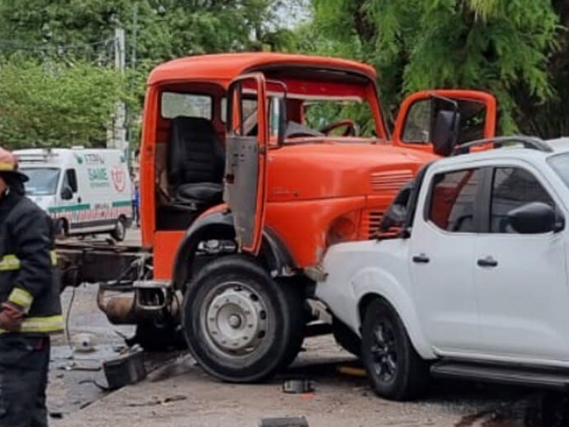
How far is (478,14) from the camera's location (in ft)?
47.3

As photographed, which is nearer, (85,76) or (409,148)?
(409,148)

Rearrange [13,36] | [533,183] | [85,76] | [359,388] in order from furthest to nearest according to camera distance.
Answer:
[13,36] → [85,76] → [359,388] → [533,183]

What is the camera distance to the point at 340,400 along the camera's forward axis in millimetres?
9506

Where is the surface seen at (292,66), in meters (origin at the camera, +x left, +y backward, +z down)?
(-0.07, -11.10, -1.32)

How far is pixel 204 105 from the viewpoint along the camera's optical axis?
11.6m

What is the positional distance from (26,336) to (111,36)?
47334mm

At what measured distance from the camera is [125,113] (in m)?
48.9

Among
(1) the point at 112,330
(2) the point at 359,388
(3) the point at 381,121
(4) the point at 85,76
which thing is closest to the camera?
(2) the point at 359,388

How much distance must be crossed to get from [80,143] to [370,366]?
3718 cm

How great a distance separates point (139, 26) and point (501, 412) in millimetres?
45886

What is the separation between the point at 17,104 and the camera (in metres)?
44.0

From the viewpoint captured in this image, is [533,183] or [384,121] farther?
[384,121]

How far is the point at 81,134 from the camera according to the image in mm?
45439

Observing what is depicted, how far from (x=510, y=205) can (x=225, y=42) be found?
48.2m

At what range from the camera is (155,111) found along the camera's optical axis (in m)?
11.2

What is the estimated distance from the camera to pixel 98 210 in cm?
3033

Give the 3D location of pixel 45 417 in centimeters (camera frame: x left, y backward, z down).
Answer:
(147, -763, 126)

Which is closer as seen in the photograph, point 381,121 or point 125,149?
point 381,121

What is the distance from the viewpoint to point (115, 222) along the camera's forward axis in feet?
102

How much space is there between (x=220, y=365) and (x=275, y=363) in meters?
0.52

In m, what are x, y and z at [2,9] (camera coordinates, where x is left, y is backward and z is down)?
(12.40, -54.52, -8.98)

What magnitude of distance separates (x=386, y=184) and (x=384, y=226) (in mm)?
698
